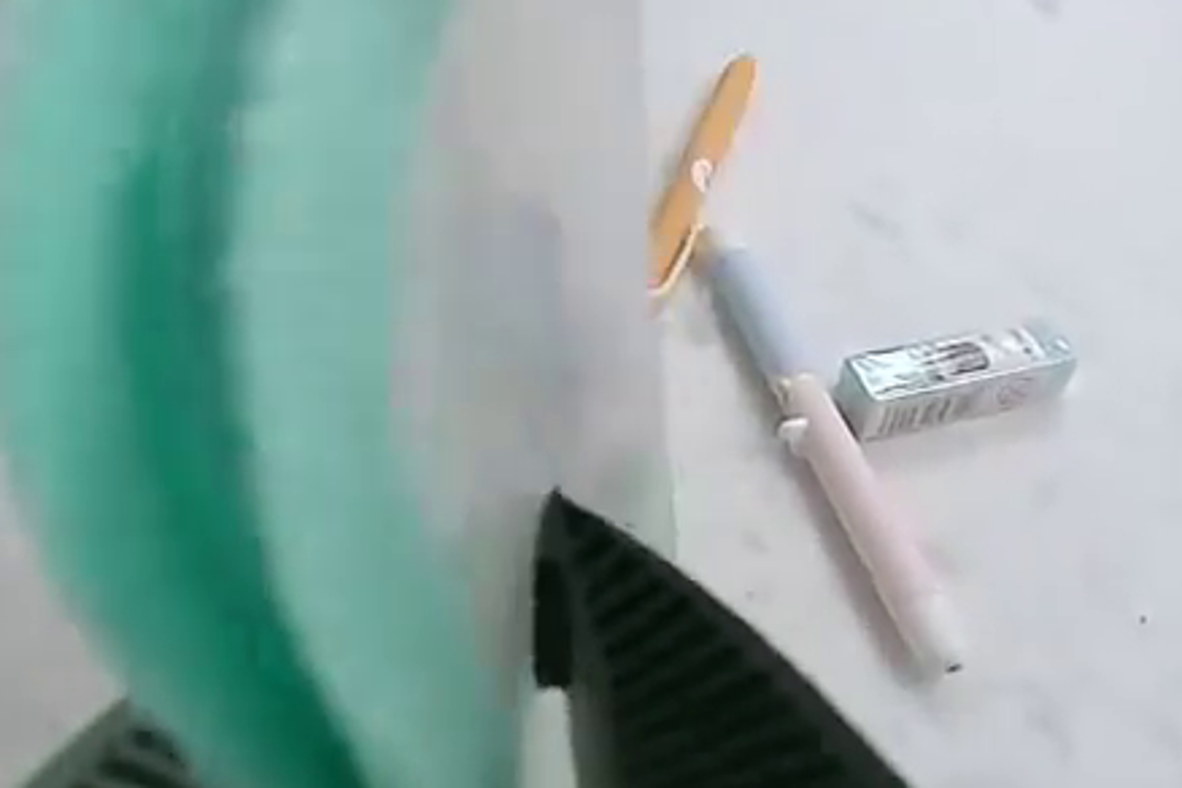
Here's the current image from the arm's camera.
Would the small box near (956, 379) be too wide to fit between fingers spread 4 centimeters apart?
no
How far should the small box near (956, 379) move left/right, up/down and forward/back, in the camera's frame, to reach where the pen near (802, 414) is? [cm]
left: 3.9 centimeters, down: 0.9 centimeters, back: 0.1 centimeters
